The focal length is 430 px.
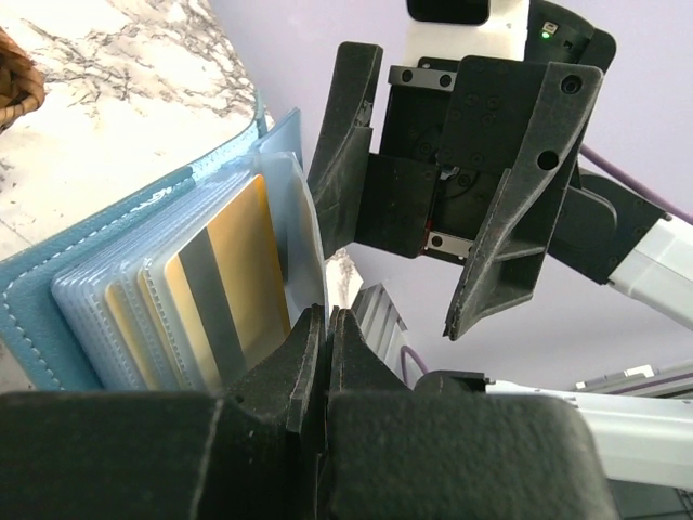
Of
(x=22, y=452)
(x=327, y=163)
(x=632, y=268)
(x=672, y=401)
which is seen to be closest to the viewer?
(x=22, y=452)

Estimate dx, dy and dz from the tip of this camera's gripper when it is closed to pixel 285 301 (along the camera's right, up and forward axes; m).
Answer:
(-0.017, 0.006, 0.005)

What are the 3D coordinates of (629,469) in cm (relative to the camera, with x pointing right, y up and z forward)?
(20.4, -14.9, 30.6)

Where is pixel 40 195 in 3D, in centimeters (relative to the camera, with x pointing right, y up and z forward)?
(-18.0, 4.1, 24.4)

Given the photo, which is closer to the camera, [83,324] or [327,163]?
[83,324]

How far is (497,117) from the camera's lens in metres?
0.20

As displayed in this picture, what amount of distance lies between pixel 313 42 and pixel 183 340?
53.9cm

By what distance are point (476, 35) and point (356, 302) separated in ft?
1.39

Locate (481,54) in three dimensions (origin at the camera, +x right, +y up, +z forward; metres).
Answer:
(0.064, 0.103, 0.205)

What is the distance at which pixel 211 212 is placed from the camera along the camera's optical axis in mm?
113

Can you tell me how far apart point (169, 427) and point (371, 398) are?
1.6 cm

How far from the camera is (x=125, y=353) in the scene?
0.342 feet

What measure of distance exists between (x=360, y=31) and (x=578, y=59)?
0.37 m

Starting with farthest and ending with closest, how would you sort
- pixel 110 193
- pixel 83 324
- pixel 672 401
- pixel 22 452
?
pixel 672 401 > pixel 110 193 > pixel 83 324 > pixel 22 452

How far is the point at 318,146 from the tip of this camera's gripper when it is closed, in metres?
0.09

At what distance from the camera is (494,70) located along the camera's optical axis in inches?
7.52

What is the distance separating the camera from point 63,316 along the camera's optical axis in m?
0.10

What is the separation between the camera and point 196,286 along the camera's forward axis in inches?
4.30

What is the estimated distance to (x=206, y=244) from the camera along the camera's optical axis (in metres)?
0.11

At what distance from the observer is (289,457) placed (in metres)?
0.06

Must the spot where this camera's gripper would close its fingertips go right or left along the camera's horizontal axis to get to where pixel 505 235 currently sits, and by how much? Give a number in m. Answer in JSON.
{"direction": "right", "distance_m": 0.065}

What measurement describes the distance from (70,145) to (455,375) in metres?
0.35

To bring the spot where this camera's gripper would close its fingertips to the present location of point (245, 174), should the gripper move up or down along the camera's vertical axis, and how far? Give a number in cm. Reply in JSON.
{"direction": "up", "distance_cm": 4.6}

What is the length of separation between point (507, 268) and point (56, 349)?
172 mm

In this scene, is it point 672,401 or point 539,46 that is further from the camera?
point 672,401

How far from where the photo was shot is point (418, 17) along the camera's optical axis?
210 millimetres

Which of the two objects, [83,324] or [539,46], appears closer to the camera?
[83,324]
